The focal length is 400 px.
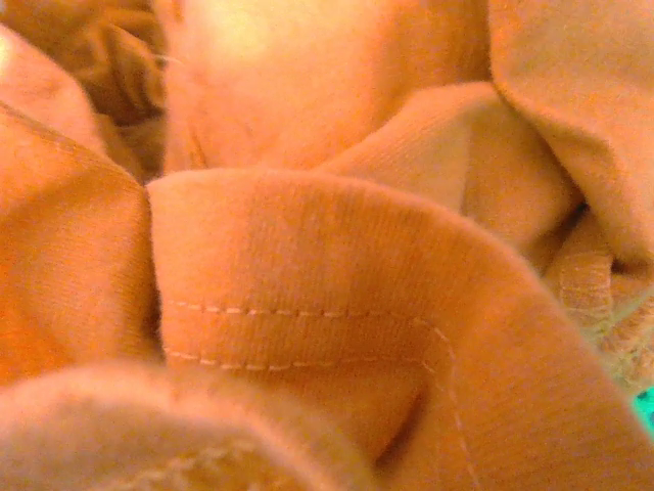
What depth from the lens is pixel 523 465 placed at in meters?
0.055

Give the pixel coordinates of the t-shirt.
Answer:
[307,256]
